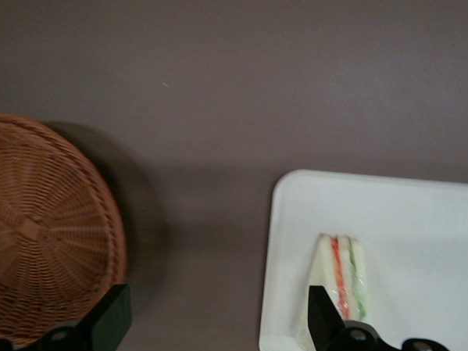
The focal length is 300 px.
**Horizontal alignment with the round reddish-brown basket @ (58, 245) requires moving which way, left or right? Answer in a sentence.**
Pretty sure it's left.

**How far back from the lens is the round reddish-brown basket @ (58, 245)? Answer in a sentence.**
It's roughly 39.2 cm from the lens.

